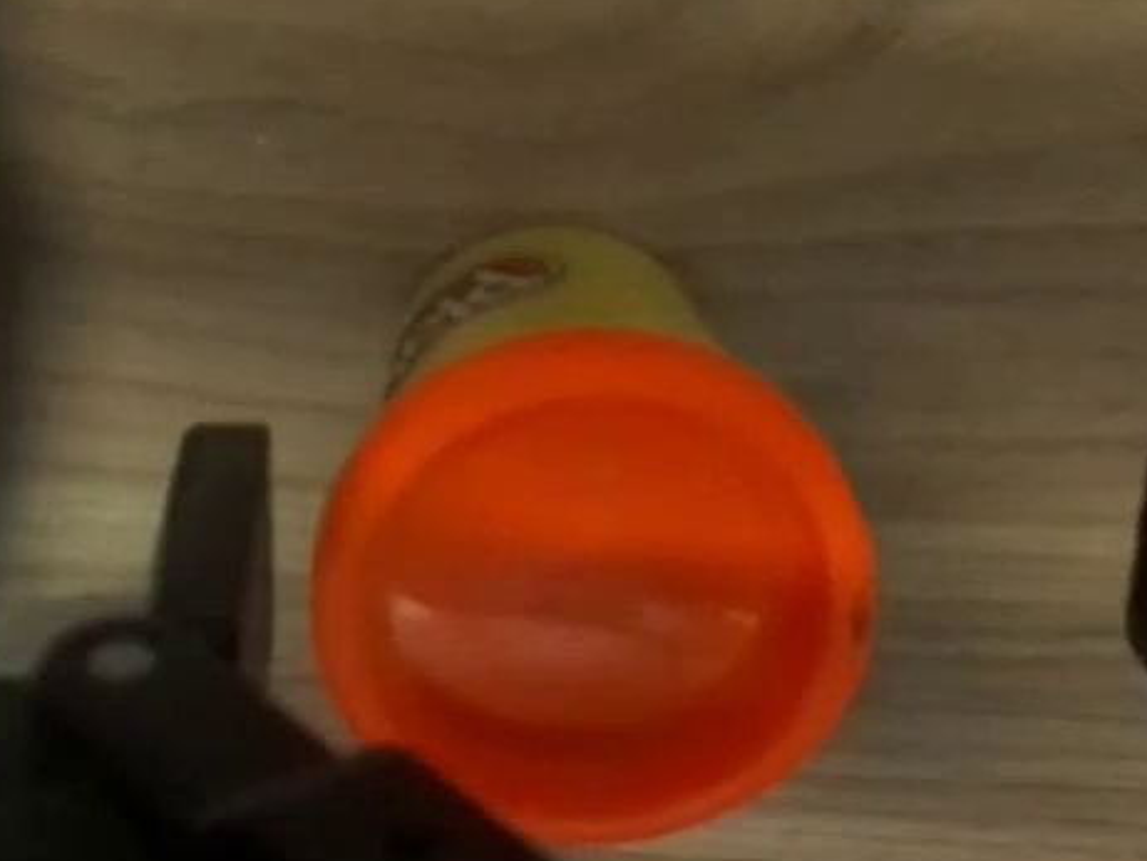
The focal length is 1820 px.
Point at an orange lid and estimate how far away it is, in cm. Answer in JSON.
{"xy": [592, 574], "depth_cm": 16.2}
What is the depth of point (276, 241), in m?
0.21
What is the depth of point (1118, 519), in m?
0.22
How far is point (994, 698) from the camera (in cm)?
23.0
